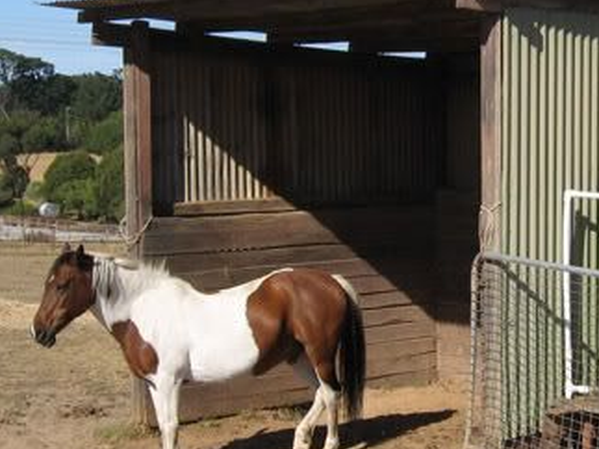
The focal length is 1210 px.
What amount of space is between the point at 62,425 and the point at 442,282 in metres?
3.74

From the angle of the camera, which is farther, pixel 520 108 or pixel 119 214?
pixel 119 214

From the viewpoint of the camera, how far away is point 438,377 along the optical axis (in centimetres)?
1169

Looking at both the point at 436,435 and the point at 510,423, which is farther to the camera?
the point at 436,435

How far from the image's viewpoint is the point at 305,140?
36.0 ft

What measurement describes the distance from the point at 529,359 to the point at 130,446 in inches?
136

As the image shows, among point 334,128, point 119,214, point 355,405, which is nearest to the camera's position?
point 355,405

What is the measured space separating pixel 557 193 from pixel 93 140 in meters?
69.1

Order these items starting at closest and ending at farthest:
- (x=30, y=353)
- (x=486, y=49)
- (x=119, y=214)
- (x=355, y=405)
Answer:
1. (x=486, y=49)
2. (x=355, y=405)
3. (x=30, y=353)
4. (x=119, y=214)

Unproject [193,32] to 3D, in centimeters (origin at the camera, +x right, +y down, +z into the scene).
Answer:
(-88, -163, 1043)

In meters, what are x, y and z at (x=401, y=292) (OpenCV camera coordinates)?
(0.97, 0.64, 11.44)

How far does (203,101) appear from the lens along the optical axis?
10.3 metres

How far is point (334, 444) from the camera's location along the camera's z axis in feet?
28.2

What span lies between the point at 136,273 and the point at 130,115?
174cm

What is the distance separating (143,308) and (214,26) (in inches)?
117

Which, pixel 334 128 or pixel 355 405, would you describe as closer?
pixel 355 405

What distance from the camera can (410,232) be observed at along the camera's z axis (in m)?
11.5

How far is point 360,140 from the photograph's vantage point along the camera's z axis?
447 inches

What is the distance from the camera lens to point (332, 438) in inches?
338

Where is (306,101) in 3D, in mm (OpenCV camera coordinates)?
(73, -1115, 10995)

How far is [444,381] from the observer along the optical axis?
38.1ft

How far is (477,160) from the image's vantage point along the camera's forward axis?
11689 millimetres

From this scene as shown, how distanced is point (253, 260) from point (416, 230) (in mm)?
1887
